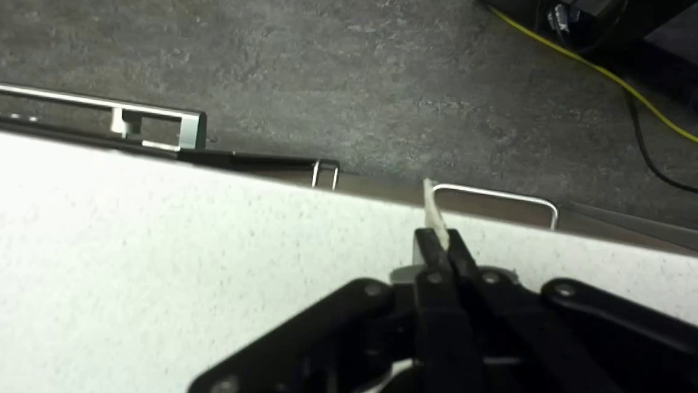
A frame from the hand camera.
Q1. Which sits in front relative to the camera, the spot at 325,111 or the spot at 608,314?
a: the spot at 608,314
b: the spot at 325,111
A1. a

Q2. Quick one: depth of the spot at 367,112?
a: 46 inches
b: 71 inches
A2. a

Q3. Give the depth of the spot at 441,223 relative to the camera.
a: 7 inches
b: 3 inches
A3. a

Q4. Tell me the distance from the camera to the spot at 329,137.
a: 47 inches
b: 102 inches
A4. a

Q5. Say how far the spot at 244,311 is from the spot at 608,314.
a: 10 inches
b: 16 inches
A5. a

